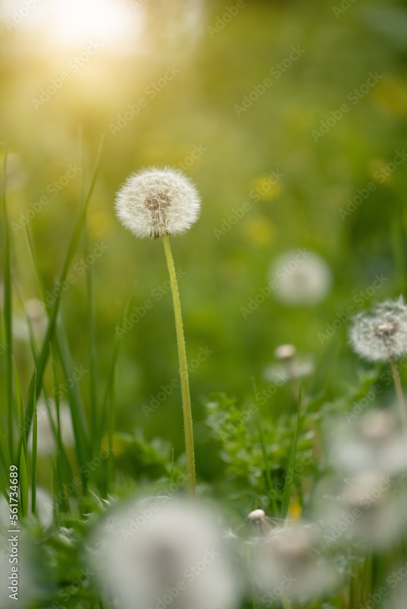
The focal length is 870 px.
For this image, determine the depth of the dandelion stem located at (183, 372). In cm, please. 42.7 centimetres
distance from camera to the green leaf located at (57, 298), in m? 0.485 metres
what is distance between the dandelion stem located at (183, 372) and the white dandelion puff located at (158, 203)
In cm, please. 9.1 centimetres
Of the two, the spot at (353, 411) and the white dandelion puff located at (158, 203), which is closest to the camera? the white dandelion puff located at (158, 203)
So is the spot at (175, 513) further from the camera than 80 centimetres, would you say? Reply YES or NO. NO
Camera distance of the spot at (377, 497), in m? 0.472 metres
